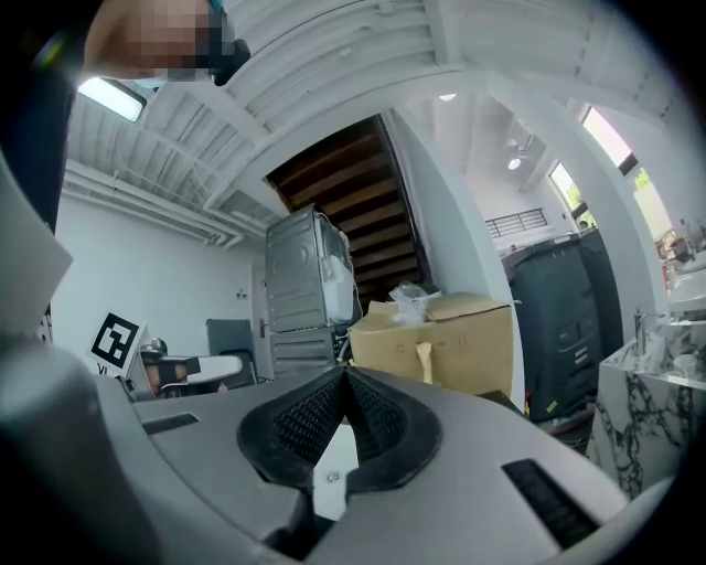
> Is the point at (x=311, y=313) nearer than 40cm to the camera or not?
No
> Could you estimate how far the point at (x=388, y=273) is from the camera in cm? Leave out the unit.
226.4
> Am I right that the point at (x=203, y=236) is closer to the camera than the point at (x=487, y=290), or not?
No
> From where this photo was taken, how far away is the point at (x=376, y=275) in cm? Leave out the unit.
231.2
